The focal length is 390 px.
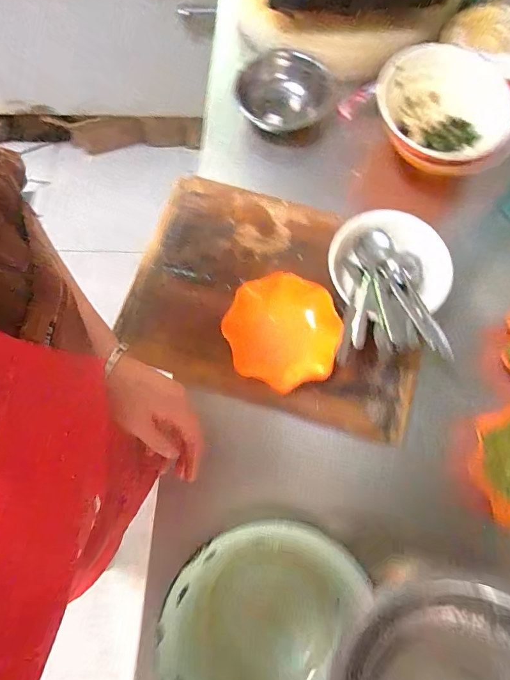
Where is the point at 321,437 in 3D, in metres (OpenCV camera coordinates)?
(0.119, 0.175, 0.700)

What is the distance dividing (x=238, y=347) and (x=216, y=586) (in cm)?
30.2

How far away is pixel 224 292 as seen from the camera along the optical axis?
0.56 meters

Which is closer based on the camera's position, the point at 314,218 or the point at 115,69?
the point at 314,218

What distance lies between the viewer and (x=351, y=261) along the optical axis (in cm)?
53.8

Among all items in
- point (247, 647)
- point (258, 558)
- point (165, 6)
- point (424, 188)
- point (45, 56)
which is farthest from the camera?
point (45, 56)

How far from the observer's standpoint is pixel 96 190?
1524mm

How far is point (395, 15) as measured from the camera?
2.167ft

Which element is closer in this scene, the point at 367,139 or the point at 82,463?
the point at 82,463

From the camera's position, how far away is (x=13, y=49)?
3.985 ft

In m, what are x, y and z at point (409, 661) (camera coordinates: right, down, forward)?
(0.135, 0.280, 0.338)

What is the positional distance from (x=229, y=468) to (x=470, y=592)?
0.44m

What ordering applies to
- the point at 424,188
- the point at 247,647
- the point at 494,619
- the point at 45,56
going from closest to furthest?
the point at 494,619 < the point at 247,647 < the point at 424,188 < the point at 45,56

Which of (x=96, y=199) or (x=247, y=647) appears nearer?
(x=247, y=647)

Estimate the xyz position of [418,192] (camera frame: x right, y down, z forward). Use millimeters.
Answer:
(280, -252, 666)

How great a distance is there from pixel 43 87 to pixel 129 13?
1.463 ft

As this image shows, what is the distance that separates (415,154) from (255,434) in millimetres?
516

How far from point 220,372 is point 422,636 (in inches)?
13.82

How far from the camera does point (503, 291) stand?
1.862 ft

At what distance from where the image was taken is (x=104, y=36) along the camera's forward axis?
1147mm

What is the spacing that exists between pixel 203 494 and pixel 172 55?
1216 mm

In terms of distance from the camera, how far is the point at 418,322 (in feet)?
1.55

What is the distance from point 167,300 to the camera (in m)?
0.55
